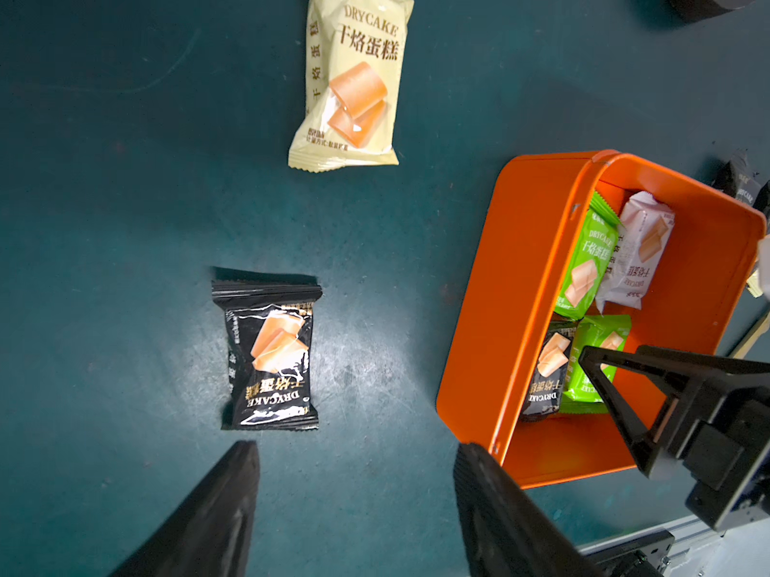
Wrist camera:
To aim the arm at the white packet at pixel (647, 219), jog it 20 centimeters right and 2 centimeters up.
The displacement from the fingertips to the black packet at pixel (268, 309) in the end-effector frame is 4 centimeters left, 1 centimeter up and 7 centimeters forward.
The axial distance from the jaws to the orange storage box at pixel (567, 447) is 10 centimeters.
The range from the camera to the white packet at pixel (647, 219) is 23 centimeters.
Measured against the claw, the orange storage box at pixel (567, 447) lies right.
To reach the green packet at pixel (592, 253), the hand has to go right.
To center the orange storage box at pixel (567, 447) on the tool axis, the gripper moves 15 centimeters right and 12 centimeters down.
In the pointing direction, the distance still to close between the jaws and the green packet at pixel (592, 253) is 14 centimeters.
